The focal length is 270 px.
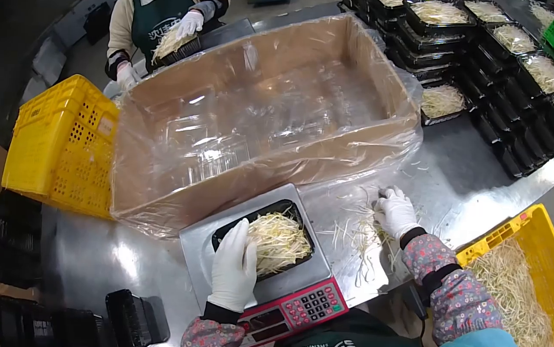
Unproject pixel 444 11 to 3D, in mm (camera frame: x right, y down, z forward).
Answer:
(380, -418, 469)

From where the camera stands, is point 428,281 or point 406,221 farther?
point 406,221

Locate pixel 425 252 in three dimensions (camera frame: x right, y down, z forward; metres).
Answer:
(0.255, 0.137, 0.397)

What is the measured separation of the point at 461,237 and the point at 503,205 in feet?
0.60

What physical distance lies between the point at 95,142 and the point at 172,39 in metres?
0.41

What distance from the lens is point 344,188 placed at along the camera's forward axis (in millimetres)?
664

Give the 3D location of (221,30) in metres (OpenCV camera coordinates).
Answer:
(-0.235, -0.544, 0.906)

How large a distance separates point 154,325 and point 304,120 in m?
0.72

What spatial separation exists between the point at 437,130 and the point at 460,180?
0.546 ft

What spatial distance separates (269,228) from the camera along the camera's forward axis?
1.575 ft

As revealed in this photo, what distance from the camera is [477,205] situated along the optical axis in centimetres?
56.0

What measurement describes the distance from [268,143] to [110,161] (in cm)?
50.0

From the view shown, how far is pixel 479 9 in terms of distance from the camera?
1.560ft

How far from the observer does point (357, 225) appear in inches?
23.98

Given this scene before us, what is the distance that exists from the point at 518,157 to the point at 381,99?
437 mm

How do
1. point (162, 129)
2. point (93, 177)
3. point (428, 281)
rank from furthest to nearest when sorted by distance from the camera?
1. point (162, 129)
2. point (93, 177)
3. point (428, 281)

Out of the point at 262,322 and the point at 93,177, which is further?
the point at 93,177

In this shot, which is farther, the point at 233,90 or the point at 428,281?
the point at 233,90

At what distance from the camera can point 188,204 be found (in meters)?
0.56

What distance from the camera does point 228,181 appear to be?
1.730 feet

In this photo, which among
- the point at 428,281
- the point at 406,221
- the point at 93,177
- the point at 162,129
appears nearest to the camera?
the point at 428,281

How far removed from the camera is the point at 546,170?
534 millimetres

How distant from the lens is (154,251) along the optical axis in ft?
2.35
